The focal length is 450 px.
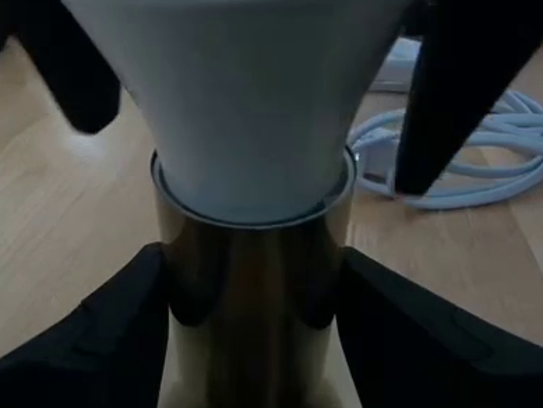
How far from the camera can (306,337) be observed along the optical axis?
0.10 m

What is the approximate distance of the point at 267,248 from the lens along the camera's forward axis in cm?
7.9

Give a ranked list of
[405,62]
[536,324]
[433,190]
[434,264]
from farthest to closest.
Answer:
[405,62] → [433,190] → [434,264] → [536,324]

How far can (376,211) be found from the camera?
0.20 metres

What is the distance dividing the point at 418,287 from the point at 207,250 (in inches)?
1.54

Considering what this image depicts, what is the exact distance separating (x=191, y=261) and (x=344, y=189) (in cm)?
3.1

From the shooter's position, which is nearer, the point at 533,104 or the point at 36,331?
the point at 36,331

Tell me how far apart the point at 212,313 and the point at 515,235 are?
0.14 meters

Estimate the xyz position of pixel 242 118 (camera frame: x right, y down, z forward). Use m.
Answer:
(-0.004, -0.012, 0.062)

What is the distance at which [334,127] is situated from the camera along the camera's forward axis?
0.233 ft

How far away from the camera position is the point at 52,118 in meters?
0.27

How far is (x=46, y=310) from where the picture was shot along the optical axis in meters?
0.15

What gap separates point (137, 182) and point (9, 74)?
0.693ft

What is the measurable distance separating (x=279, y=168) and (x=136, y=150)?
186 millimetres

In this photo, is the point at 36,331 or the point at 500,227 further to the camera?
the point at 500,227

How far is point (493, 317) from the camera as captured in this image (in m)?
0.16

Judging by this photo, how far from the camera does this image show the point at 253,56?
0.05 m

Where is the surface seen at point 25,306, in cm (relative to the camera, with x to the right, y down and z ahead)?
(-8.7, 3.7, 15.1)

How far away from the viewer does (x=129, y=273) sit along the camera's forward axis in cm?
8.6

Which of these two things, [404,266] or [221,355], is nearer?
[221,355]

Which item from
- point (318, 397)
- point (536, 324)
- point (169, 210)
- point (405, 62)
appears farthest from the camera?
point (405, 62)

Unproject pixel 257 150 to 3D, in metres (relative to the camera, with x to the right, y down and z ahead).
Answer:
(-0.002, -0.008, 0.067)

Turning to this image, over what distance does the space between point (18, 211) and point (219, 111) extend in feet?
0.57
